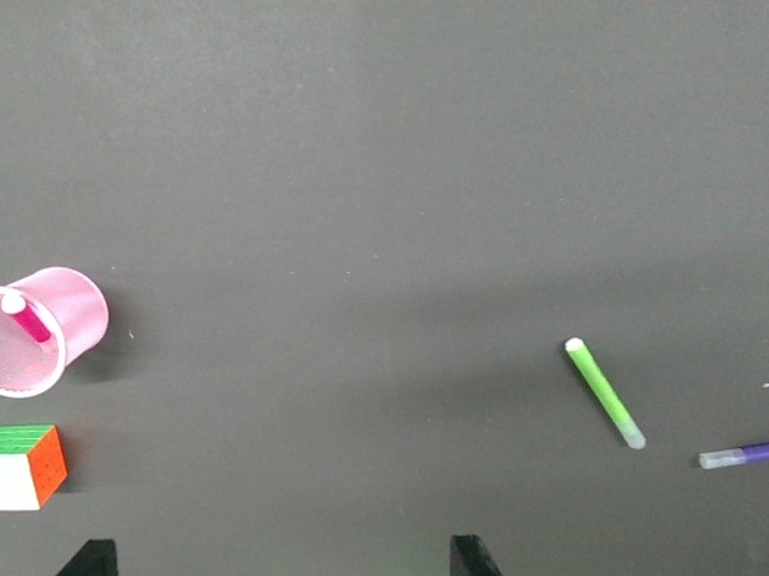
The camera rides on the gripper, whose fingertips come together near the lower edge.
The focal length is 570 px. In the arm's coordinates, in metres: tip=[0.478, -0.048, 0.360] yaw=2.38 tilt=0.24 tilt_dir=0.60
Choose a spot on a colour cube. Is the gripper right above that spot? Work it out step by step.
Colour cube: pixel (16, 465)
Spot straight below the gripper: (329, 300)
Gap right in the image ~ -0.284 m
Gap up in the image ~ -0.135 m
Image right, in the arm's axes = (cos(yaw), sin(yaw)) = (cos(2.38), sin(2.38)) = (-0.724, 0.690)
Image up, in the arm's axes = (-sin(yaw), cos(yaw)) = (-0.690, -0.724)
Move = gap right * image right + gap up * image up = -0.284 * (-0.724, 0.690) + (-0.135) * (-0.690, -0.724) = (0.299, -0.098) m
Goal = tip + move = (0.478, -0.048) + (0.299, -0.098) = (0.777, -0.146) m
Length of the move = sqrt(0.299**2 + (-0.098)**2) = 0.315 m
Lined up (within 0.02 m)? 0.315 >= 0.02, so no
